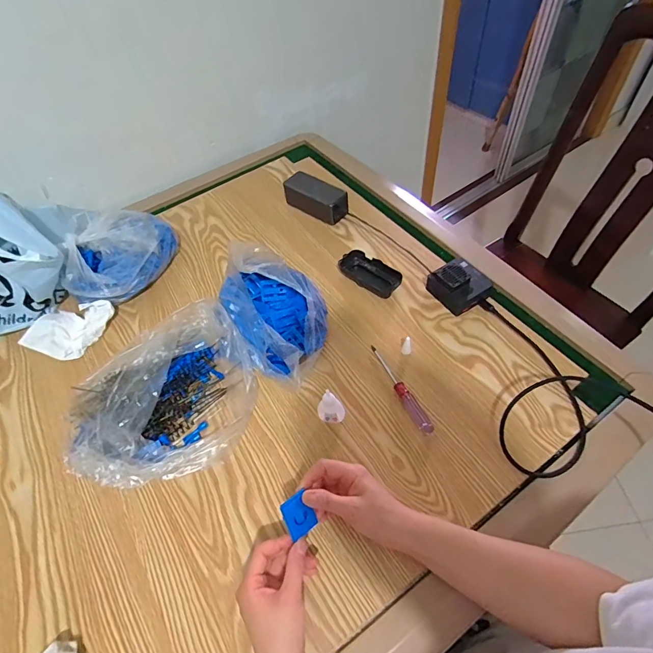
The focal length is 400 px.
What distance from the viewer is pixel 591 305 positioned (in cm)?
107.3

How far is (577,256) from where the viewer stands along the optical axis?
3.388 feet

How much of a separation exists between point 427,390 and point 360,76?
915mm

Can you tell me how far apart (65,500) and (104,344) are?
243 millimetres

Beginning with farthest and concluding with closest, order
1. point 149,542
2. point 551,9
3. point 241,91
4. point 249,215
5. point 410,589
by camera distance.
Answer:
point 551,9, point 241,91, point 249,215, point 149,542, point 410,589

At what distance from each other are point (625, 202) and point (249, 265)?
882mm

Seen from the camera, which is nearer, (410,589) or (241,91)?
(410,589)

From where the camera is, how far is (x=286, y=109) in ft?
3.440

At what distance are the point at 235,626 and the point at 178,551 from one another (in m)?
0.105

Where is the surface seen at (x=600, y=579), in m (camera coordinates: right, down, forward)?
(0.259, 0.239, 0.378)

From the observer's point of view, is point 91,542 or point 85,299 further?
point 85,299

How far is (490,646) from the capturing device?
477 millimetres

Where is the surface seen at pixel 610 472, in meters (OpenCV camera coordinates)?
(0.374, 0.193, 0.526)

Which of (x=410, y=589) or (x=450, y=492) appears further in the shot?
(x=450, y=492)

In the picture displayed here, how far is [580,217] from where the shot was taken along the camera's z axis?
39.33 inches

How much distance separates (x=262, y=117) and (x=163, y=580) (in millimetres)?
1009

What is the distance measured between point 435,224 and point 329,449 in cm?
47.0

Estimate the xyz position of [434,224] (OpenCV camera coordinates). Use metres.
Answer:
(0.206, -0.193, 0.761)

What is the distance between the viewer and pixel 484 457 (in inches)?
19.85

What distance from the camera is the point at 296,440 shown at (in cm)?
53.5

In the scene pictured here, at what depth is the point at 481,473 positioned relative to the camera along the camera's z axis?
49.3cm

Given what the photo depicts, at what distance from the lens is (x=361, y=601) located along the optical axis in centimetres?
43.0

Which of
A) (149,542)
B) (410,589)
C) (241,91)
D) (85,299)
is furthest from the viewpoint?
(241,91)
